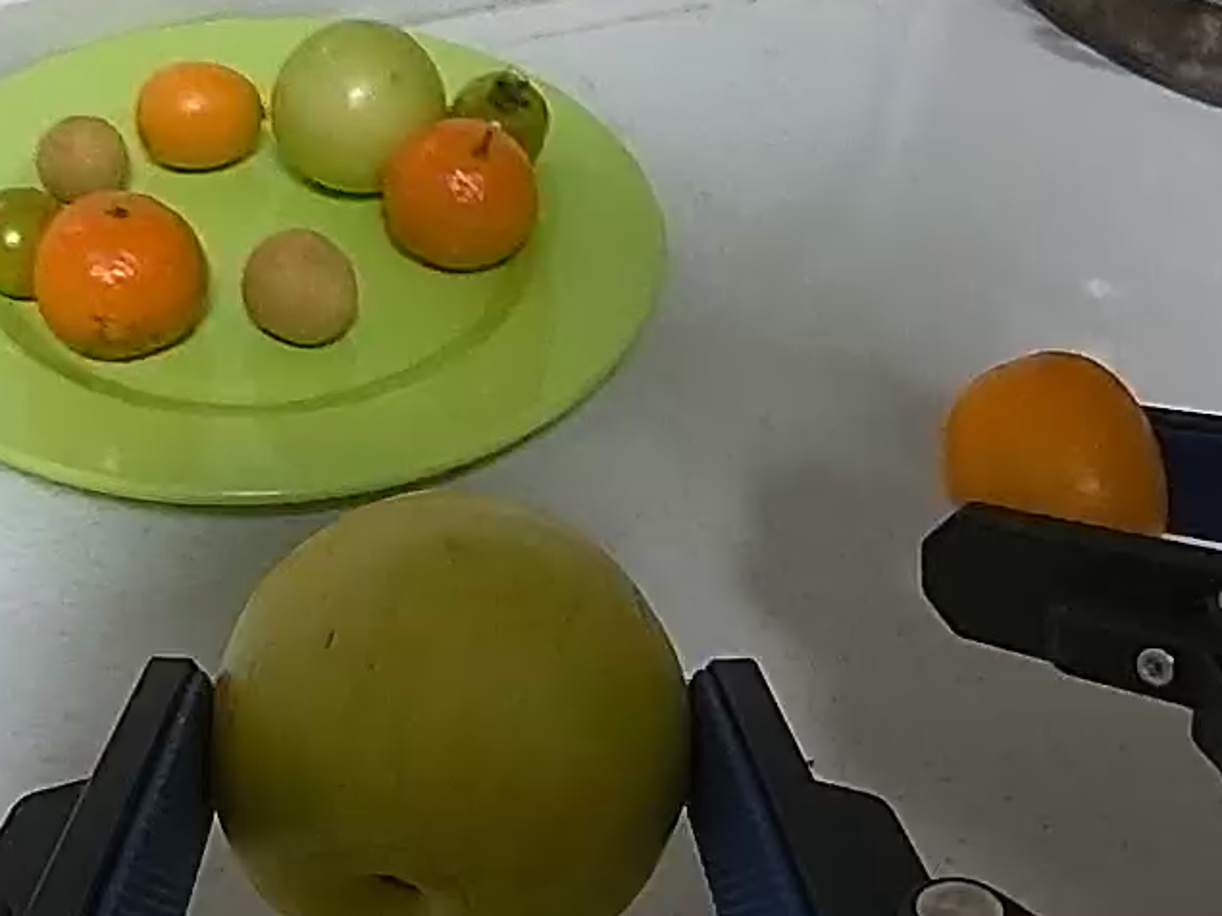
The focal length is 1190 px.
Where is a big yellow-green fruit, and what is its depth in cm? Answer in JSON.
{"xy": [445, 697], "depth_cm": 10.0}
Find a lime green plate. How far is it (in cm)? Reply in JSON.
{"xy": [457, 368], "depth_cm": 27.8}
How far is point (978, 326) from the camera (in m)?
0.33
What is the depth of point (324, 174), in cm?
32.5
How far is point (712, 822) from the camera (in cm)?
10.4
